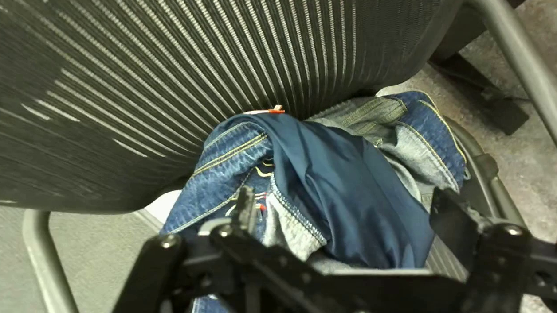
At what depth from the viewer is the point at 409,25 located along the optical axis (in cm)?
29.0

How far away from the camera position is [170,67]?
0.250 meters

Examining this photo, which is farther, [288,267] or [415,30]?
[415,30]

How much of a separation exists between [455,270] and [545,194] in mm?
627

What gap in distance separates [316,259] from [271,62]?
0.184 meters

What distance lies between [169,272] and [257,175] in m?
0.239

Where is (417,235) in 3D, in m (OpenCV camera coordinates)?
(0.164, 0.093, 0.383)

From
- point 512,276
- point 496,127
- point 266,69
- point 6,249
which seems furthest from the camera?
point 6,249

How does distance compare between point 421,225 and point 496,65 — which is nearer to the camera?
point 421,225

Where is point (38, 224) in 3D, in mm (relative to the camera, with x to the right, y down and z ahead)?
(-263, 75, 359)

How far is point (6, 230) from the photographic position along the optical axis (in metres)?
1.061

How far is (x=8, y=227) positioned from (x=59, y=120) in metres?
1.117

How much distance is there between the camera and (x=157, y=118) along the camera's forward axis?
0.294 m

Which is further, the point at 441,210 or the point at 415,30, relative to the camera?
the point at 415,30

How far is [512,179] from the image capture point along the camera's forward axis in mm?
922

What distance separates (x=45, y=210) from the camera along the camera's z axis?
31.0cm

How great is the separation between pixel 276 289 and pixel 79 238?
3.847 feet

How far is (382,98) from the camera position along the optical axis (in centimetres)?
50.6

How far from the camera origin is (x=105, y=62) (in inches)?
8.82

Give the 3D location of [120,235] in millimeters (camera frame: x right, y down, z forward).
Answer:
(-500, 252, 1033)

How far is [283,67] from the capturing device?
30.5 cm

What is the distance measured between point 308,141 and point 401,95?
0.944ft

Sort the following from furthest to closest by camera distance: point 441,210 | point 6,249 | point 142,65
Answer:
point 6,249 > point 142,65 > point 441,210
